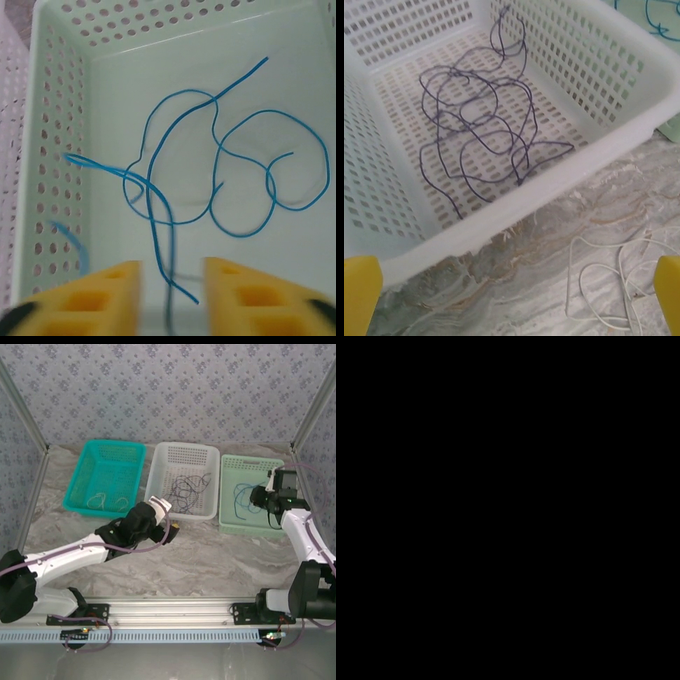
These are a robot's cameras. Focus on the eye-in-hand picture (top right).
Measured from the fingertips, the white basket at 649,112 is 13.8 centimetres away.
